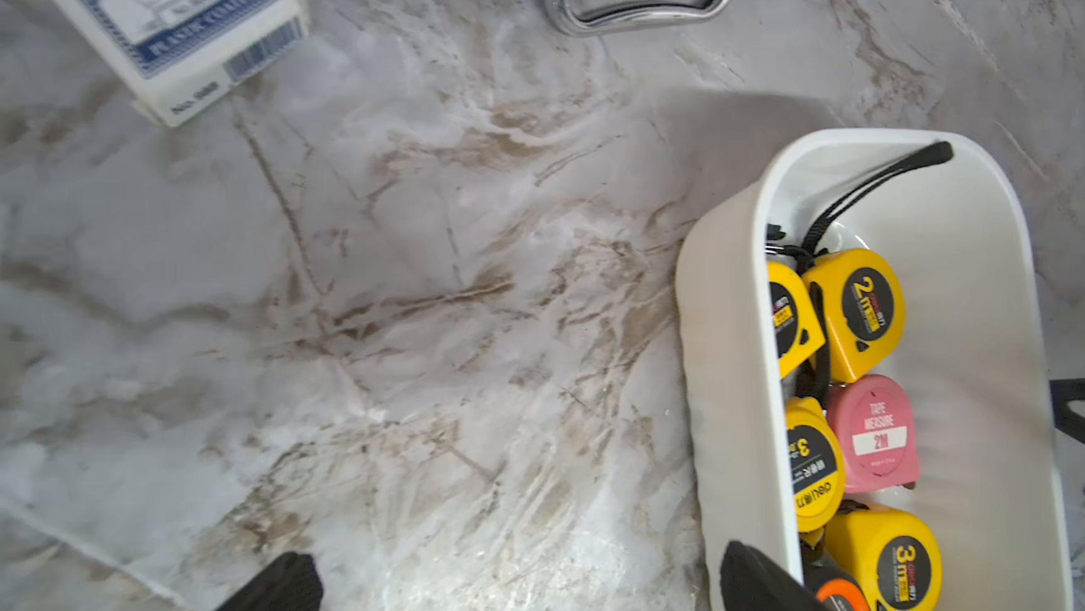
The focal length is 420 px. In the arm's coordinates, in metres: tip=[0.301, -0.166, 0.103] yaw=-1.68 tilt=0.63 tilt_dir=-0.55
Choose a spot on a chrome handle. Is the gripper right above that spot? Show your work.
Chrome handle: at (625, 16)
Spot straight below the gripper: (458, 476)
Offset right in the picture ≈ 0.077 m
Offset up in the picture ≈ 0.204 m
Picture right, in the arm's axes = (cos(yaw), sin(yaw)) = (cos(-1.68), sin(-1.68)) = (-0.109, -0.994)
Picture up, in the arm's axes = (-sin(yaw), cos(yaw)) = (0.994, -0.109)
Move = offset right × picture right + offset up × picture up = 0.077 × (-0.109, -0.994) + 0.204 × (0.994, -0.109) = (0.194, -0.099) m
New position = tip + move = (0.301, -0.166) + (0.194, -0.099) = (0.495, -0.265) m
Distance to move = √(0.194² + (-0.099)²) = 0.218 m
Lined up (within 0.02 m)? 0.218 ≥ 0.02, so no
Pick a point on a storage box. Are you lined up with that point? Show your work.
Storage box: at (943, 223)
Spot straight below the gripper: (458, 476)
Offset right in the picture ≈ 0.245 m
Offset up in the picture ≈ 0.112 m
Picture right, in the arm's axes = (cos(yaw), sin(yaw)) = (cos(-1.68), sin(-1.68)) = (-0.109, -0.994)
Picture up, in the arm's axes = (-sin(yaw), cos(yaw)) = (0.994, -0.109)
Move = offset right × picture right + offset up × picture up = 0.245 × (-0.109, -0.994) + 0.112 × (0.994, -0.109) = (0.085, -0.256) m
New position = tip + move = (0.301, -0.166) + (0.085, -0.256) = (0.386, -0.422) m
Distance to move = √(0.085² + (-0.256)²) = 0.270 m
Lined up (within 0.02 m)? 0.270 ≥ 0.02, so no
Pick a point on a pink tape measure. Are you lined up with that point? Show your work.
Pink tape measure: at (872, 424)
Spot straight below the gripper: (458, 476)
Offset right in the picture ≈ 0.209 m
Offset up in the picture ≈ 0.015 m
Picture right, in the arm's axes = (cos(yaw), sin(yaw)) = (cos(-1.68), sin(-1.68)) = (-0.109, -0.994)
Picture up, in the arm's axes = (-sin(yaw), cos(yaw)) = (0.994, -0.109)
Move = offset right × picture right + offset up × picture up = 0.209 × (-0.109, -0.994) + 0.015 × (0.994, -0.109) = (-0.008, -0.209) m
New position = tip + move = (0.301, -0.166) + (-0.008, -0.209) = (0.293, -0.375) m
Distance to move = √((-0.008)² + (-0.209)²) = 0.209 m
Lined up (within 0.02 m)? 0.209 ≥ 0.02, so no
